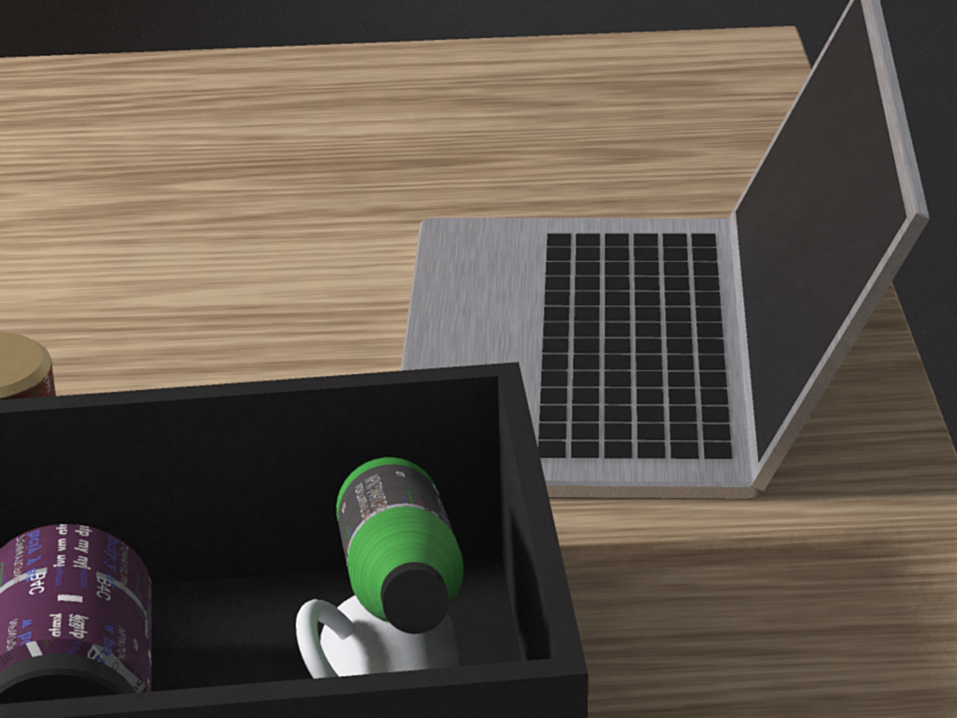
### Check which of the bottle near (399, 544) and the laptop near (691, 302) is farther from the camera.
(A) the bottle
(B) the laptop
B

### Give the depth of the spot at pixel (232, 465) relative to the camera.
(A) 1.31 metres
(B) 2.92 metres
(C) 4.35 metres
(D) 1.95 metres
A

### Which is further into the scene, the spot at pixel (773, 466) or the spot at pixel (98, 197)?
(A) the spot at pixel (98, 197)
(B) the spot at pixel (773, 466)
A

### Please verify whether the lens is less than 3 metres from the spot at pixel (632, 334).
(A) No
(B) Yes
B

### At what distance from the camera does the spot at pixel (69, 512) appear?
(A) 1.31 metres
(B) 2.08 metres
A

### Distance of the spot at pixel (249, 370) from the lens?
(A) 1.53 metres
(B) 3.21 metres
A

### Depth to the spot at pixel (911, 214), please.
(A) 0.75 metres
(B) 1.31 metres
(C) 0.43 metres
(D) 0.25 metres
B

